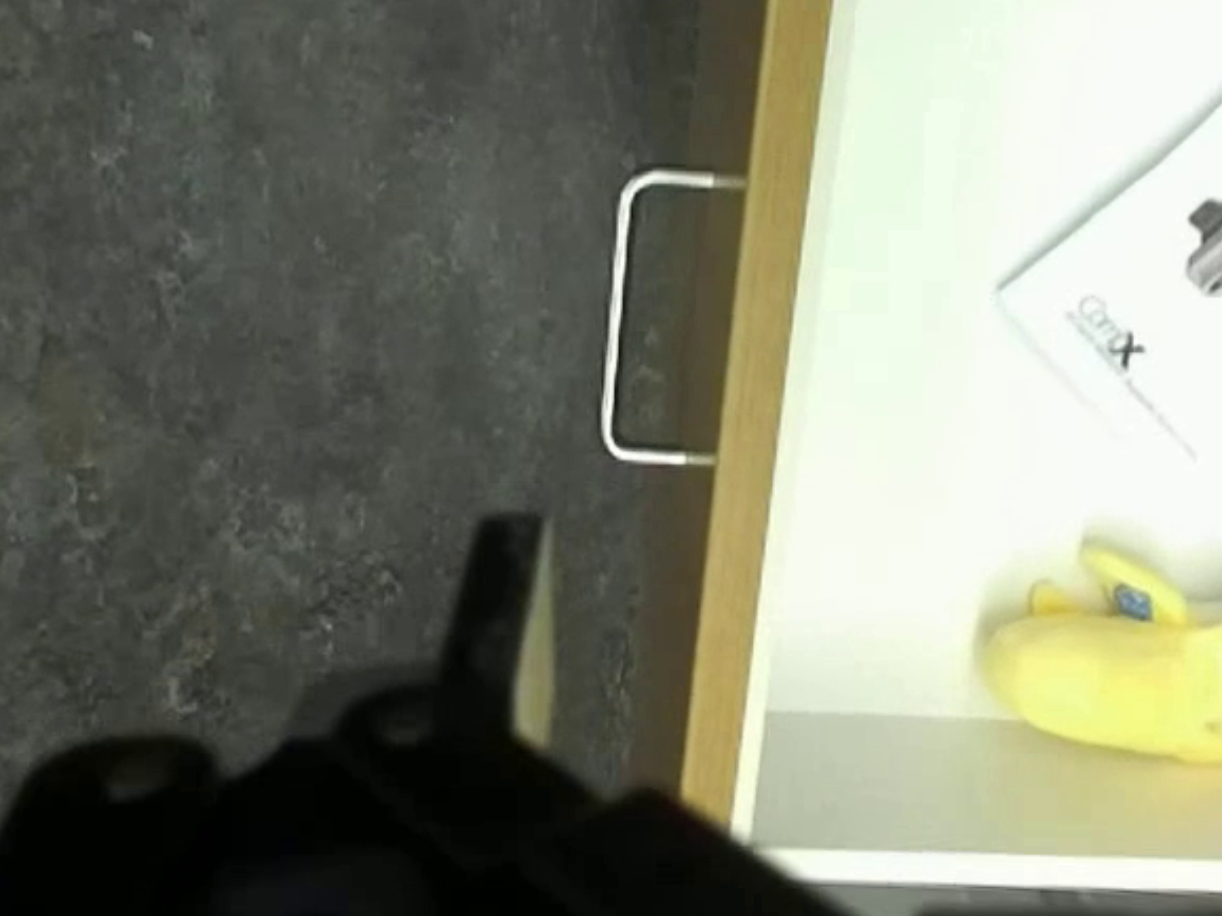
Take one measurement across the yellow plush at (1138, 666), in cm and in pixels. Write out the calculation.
True size ≈ 7.0 cm
Edge pixels: (1119, 749), (1160, 572)
Apparent size = √((1160 - 1119)² + (749 - 572)²) = 182 px
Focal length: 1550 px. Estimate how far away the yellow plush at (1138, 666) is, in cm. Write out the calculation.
Distance = focal length × true size / apparent size = 1550 × 7.0 / 182 = 59.6 cm
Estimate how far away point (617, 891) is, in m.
0.090
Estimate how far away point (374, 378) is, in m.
1.324
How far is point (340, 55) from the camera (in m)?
1.234
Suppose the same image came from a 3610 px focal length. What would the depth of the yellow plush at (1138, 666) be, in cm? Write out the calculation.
Distance = focal length × true size / apparent size = 3610 × 7.0 / 182 = 138.8 cm
